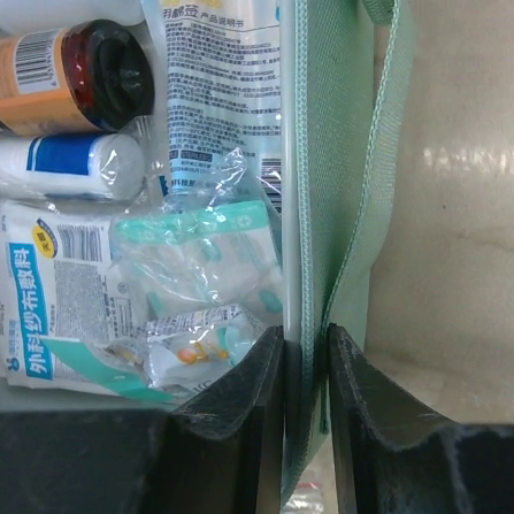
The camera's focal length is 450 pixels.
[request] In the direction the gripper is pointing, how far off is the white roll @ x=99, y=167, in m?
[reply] Around 0.079m.
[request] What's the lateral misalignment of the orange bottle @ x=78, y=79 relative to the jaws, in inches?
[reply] Left by 3.6in.
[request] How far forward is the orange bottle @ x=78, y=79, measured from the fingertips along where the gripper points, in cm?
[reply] Around 9.4cm.
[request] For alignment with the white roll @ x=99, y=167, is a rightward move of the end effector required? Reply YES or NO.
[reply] NO.
